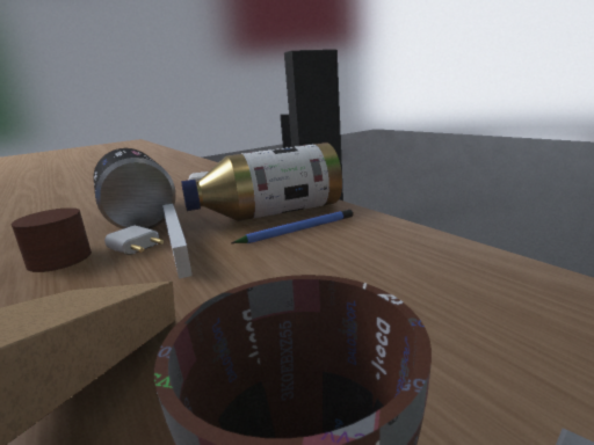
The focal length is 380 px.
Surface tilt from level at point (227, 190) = 81°
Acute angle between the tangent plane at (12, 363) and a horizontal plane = 90°
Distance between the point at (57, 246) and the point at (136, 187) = 9.1 centimeters
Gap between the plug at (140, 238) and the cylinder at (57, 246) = 1.3 centimeters
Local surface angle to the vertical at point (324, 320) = 6°
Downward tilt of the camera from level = 19°
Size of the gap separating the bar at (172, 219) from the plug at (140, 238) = 0.6 centimeters
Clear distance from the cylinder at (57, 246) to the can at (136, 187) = 2.4 centimeters
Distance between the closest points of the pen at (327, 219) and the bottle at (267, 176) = 2.6 centimeters
